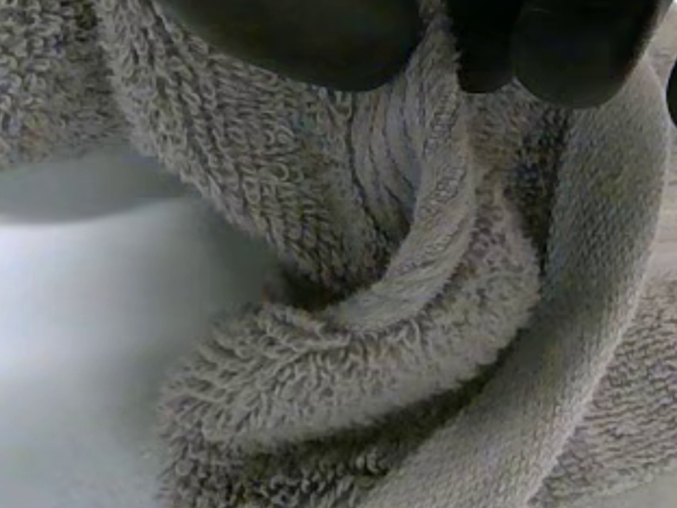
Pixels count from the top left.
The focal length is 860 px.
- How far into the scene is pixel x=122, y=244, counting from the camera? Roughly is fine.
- Maybe 17 centimetres.
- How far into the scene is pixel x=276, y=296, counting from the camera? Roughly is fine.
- Maybe 18 centimetres.
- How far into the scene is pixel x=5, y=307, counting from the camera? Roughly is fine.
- Maybe 16 centimetres.
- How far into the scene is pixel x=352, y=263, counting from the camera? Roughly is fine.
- Maybe 16 centimetres.
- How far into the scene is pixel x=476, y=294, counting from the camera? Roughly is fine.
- Maybe 14 centimetres.
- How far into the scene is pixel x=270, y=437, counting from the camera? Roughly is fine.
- Maybe 14 centimetres.
